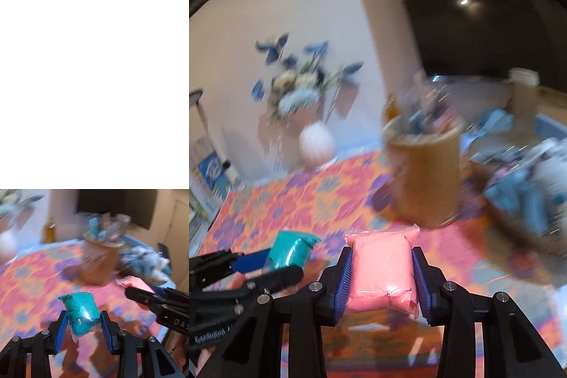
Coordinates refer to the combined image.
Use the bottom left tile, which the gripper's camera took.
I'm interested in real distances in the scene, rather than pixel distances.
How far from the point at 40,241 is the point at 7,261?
215mm

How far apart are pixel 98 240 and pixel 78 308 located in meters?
0.150

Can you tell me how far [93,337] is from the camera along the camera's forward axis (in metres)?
0.166

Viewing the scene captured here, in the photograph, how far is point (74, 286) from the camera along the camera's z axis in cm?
25.0

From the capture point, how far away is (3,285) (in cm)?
19.4

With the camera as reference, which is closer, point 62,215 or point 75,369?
point 75,369

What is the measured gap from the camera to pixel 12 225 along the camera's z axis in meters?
0.270

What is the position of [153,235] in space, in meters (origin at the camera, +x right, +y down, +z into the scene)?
(0.976, -0.774, 1.326)

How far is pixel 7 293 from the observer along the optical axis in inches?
7.18

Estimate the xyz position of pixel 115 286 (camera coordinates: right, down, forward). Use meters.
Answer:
(0.061, 0.009, 0.284)

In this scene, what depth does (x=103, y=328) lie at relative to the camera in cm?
9.5

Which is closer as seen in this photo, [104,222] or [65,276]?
[104,222]

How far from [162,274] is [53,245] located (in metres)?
0.442

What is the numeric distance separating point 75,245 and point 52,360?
427 mm

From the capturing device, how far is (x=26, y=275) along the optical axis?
241 mm

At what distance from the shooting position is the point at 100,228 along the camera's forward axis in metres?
0.226

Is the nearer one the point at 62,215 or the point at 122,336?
the point at 122,336
